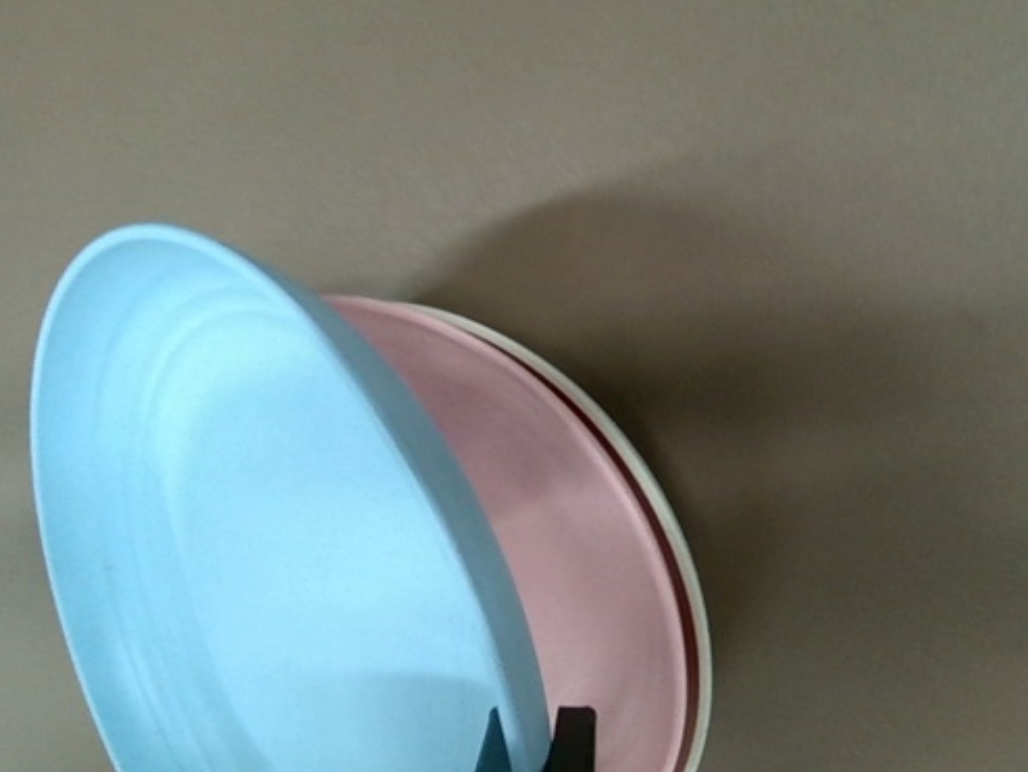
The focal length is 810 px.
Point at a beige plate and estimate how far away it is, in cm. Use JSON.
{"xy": [687, 623], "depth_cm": 21.1}
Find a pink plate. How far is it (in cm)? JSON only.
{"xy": [600, 560], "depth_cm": 21.7}
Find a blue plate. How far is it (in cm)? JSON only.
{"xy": [259, 579], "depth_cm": 22.0}
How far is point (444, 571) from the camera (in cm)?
18.5
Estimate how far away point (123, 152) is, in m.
0.295
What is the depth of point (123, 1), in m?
0.279
